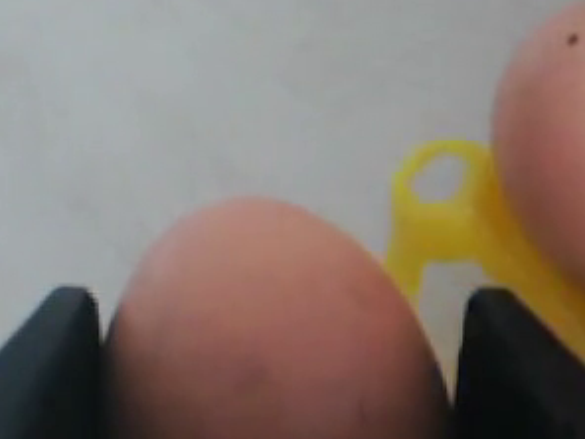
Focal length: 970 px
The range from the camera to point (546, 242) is 14cm.
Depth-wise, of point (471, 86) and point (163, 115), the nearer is point (471, 86).
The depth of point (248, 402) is 10cm.
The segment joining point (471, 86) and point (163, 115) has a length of 8cm.
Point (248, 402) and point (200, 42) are 18cm apart.
